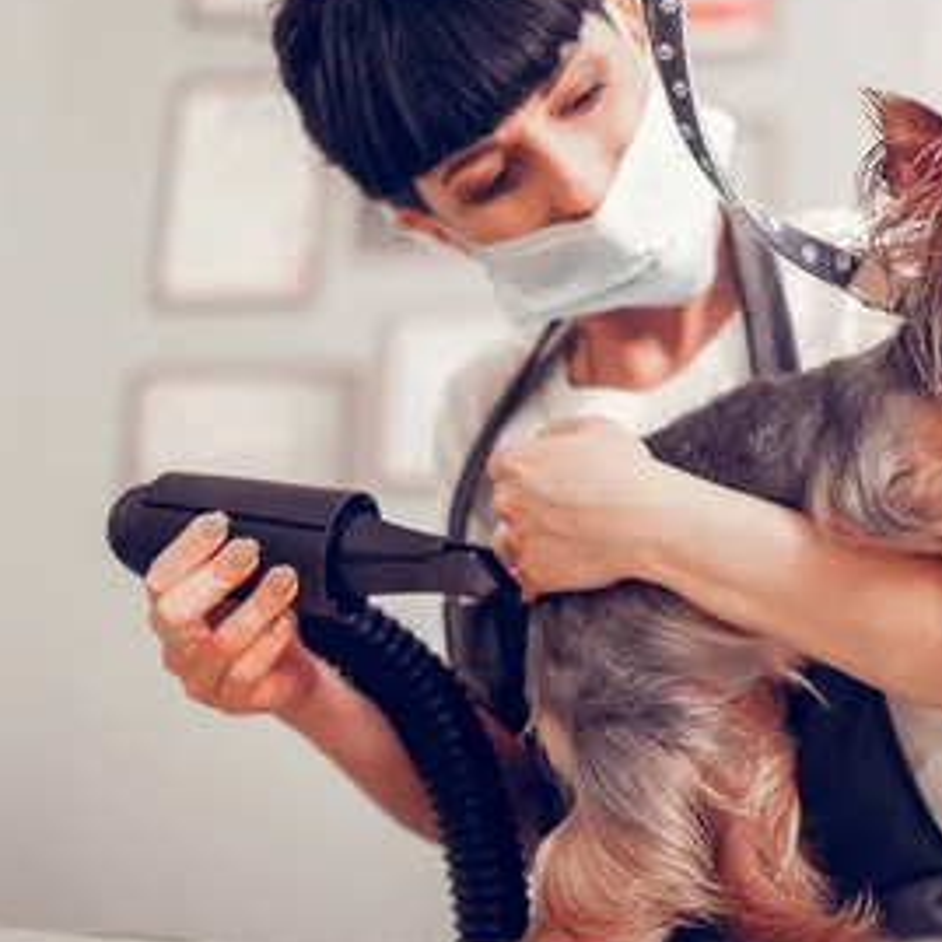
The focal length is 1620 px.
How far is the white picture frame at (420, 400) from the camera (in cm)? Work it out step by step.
Opposite edges: (485, 306), (385, 484)
Real size ≈ 35.4 cm
Size in the image = sqrt((485 - 385)^2 + (484 - 306)^2) = 204 px
Distance from the camera = focal length * real size / size in the image = 1620 * 35.4 / 204 = 281.1 cm
